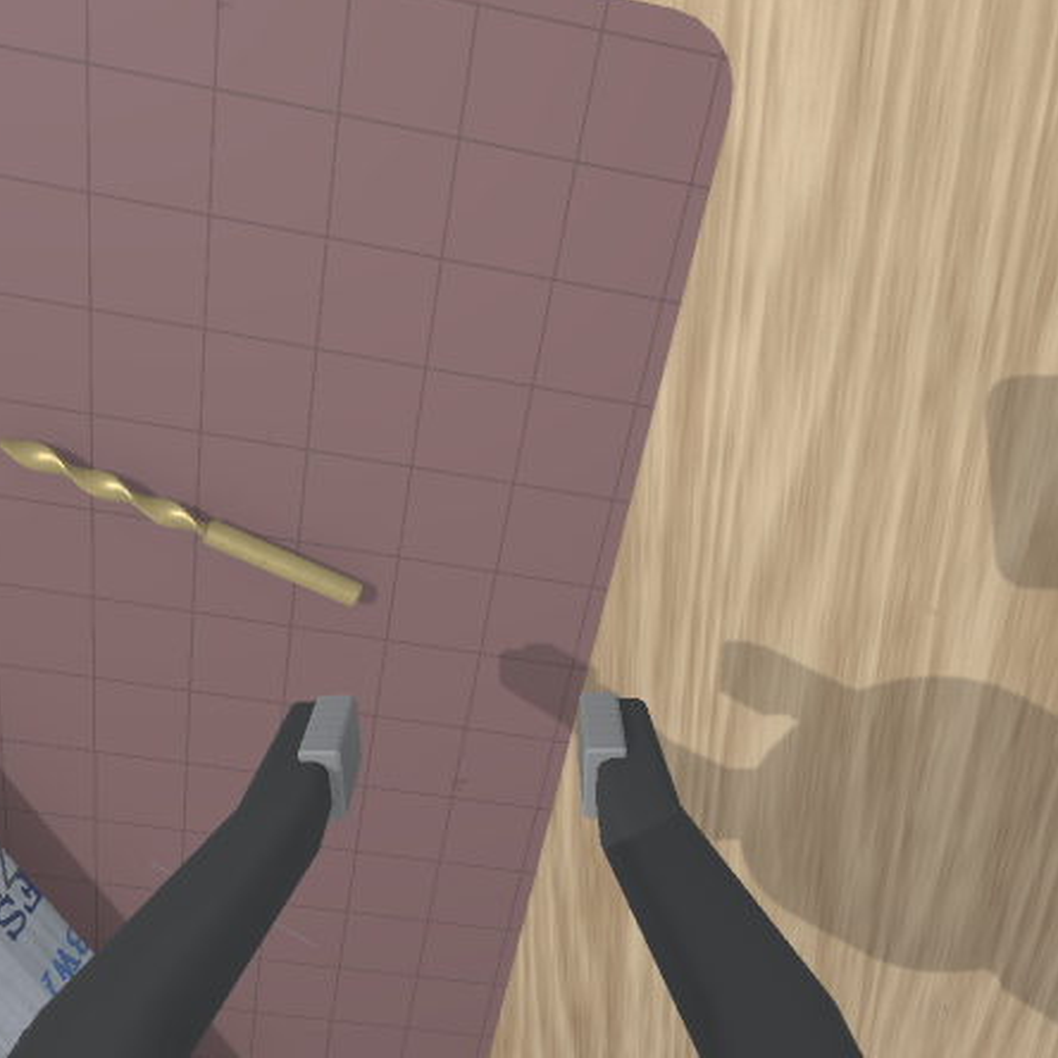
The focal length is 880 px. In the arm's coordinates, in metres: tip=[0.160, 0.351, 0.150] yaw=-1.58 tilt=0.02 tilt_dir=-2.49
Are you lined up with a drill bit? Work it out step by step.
Drill bit: pixel (187, 520)
Spot straight below the gripper: (479, 580)
Gap right in the image: about -0.060 m
Gap up in the image: about 0.017 m
Image right, in the arm's axes = (cos(yaw), sin(yaw)) = (cos(-1.58), sin(-1.58)) = (-0.009, -1.000)
Image up, in the arm's axes = (-sin(yaw), cos(yaw)) = (1.000, -0.009)
Move = gap right * image right + gap up * image up = -0.060 * (-0.009, -1.000) + 0.017 * (1.000, -0.009) = (0.018, 0.060) m
Target = tip + move = (0.160, 0.351) + (0.018, 0.060) = (0.178, 0.411) m
Length of the move = sqrt(0.018^2 + 0.060^2) = 0.063 m
Lined up (within 0.02 m)? 0.063 >= 0.02, so no
